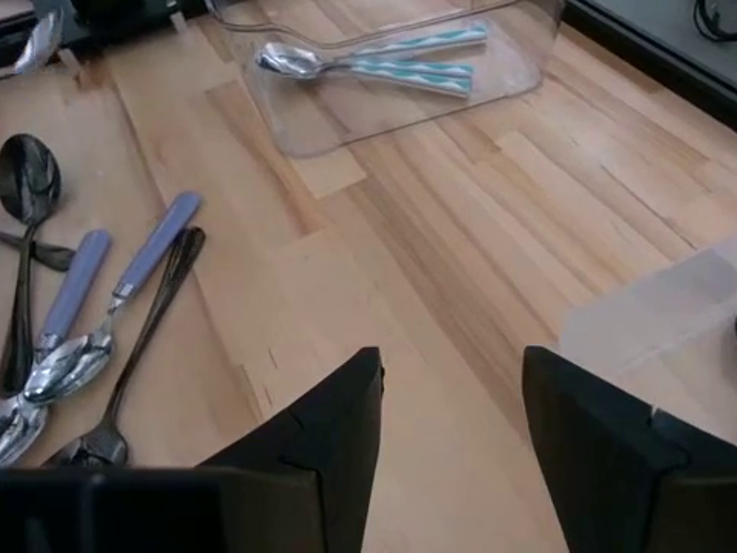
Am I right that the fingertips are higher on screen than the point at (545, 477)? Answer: Yes.
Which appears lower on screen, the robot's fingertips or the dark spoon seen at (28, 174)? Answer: In the frame, the robot's fingertips appear lower than the dark spoon seen at (28, 174).
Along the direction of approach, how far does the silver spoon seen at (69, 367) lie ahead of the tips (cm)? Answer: The silver spoon seen at (69, 367): 14 cm.
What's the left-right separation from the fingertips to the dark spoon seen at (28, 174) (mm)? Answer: 288 mm left, roughly.
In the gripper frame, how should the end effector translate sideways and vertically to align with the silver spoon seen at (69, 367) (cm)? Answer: Move the gripper 20 cm left and 9 cm down.
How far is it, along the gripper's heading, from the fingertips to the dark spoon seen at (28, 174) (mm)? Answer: 262 mm or so.
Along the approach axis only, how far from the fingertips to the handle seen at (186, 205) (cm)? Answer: The handle seen at (186, 205): 25 cm.
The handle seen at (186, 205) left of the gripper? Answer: Yes.
